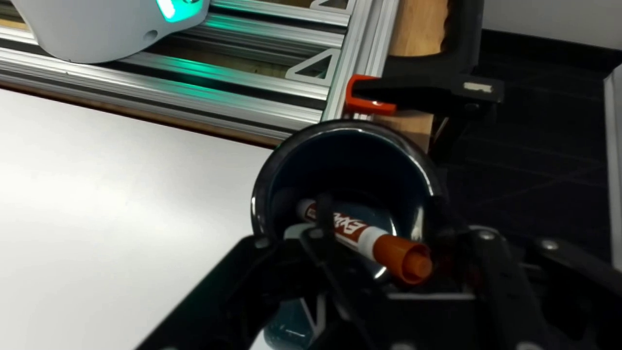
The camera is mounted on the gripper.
depth to the mug at <340, 156> (centimeters) = 23
line length the mug at <340, 156> to the spot at pixel <271, 32> (centimeters) = 15
farther target (the marker at <356, 233>, the spot at pixel <271, 32>) = spot at pixel <271, 32>
which nearer the spot at pixel <550, 43> or the spot at pixel <477, 215> = spot at pixel <477, 215>
the spot at pixel <477, 215> / the marker at <356, 233> distance (centimeters) = 96
